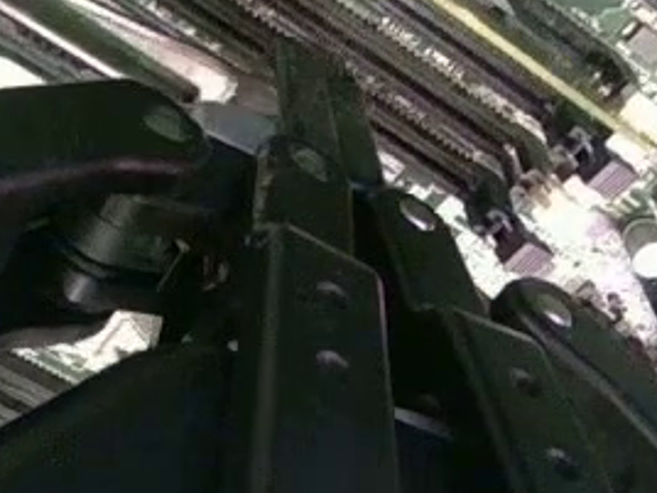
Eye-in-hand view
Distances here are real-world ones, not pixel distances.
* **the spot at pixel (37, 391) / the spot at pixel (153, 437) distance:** 0.145 m
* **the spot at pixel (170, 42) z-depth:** 0.165 m
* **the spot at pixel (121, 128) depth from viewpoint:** 0.106 m
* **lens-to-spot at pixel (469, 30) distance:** 0.165 m
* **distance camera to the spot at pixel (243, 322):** 0.090 m
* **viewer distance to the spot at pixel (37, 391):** 0.212 m
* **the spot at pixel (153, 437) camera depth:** 0.077 m
